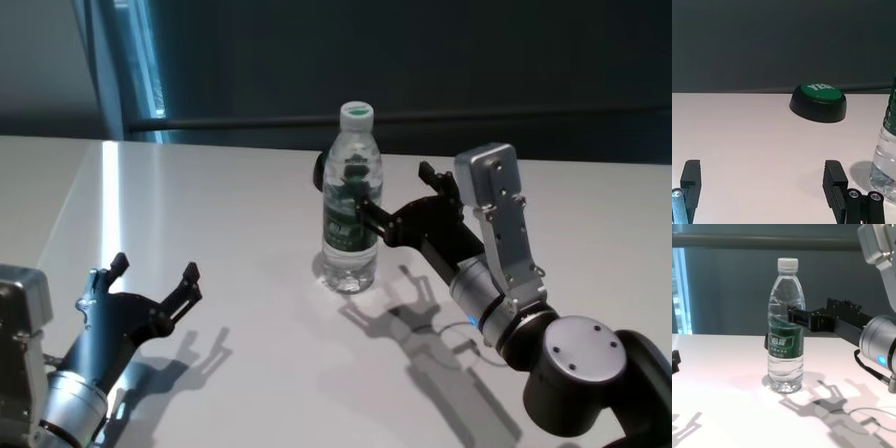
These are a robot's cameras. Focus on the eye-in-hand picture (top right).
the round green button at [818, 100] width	8.3 centimeters
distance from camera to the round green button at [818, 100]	46.2 centimeters
